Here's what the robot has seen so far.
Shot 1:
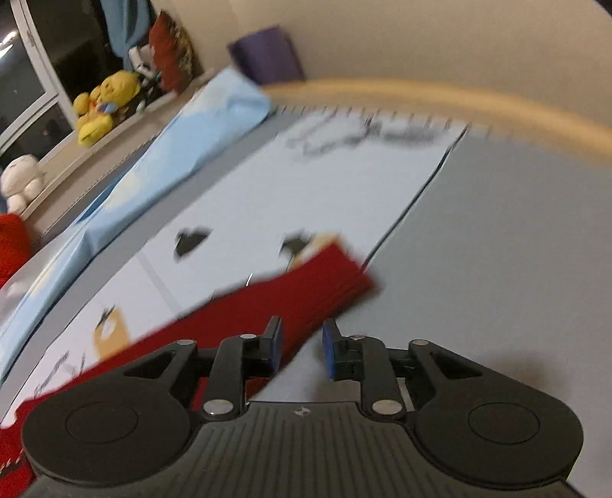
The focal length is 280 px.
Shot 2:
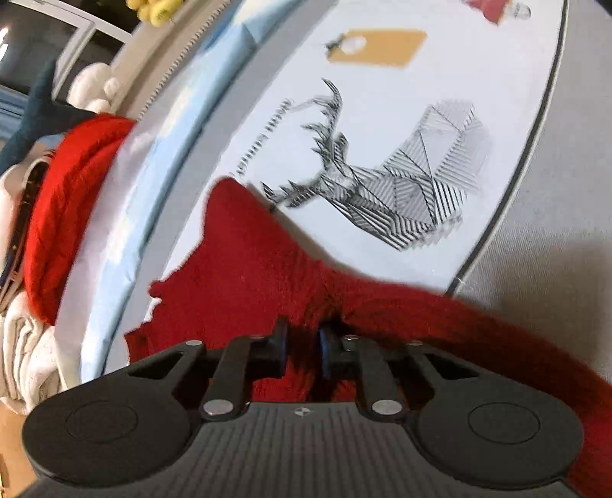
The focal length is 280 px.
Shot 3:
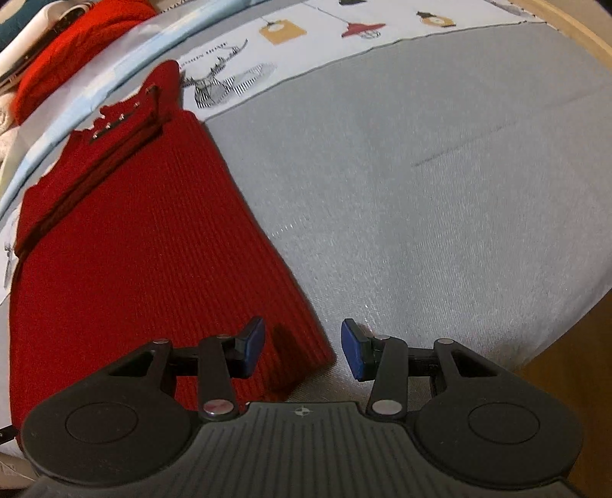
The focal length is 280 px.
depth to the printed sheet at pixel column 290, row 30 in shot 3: 0.371 m.
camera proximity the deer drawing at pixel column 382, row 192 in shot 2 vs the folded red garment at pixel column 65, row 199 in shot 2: The deer drawing.
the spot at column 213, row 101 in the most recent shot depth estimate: 0.332 m.
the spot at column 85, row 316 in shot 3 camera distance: 0.225 m.
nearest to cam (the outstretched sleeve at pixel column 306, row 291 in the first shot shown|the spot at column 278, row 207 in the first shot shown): The outstretched sleeve at pixel column 306, row 291 in the first shot shown.
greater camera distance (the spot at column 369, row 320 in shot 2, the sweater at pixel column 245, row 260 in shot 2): The sweater at pixel column 245, row 260 in shot 2.
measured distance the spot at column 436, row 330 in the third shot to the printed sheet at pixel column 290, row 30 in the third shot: 0.487 m.
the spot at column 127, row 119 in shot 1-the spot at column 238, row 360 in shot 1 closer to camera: The spot at column 238, row 360 in shot 1.
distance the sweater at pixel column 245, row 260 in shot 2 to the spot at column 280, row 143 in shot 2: 0.149 m.
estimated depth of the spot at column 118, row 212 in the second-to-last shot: 0.545 m.
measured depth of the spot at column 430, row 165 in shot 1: 0.285 m.
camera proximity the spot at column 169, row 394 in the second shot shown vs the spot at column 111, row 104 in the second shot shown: The spot at column 169, row 394 in the second shot shown.
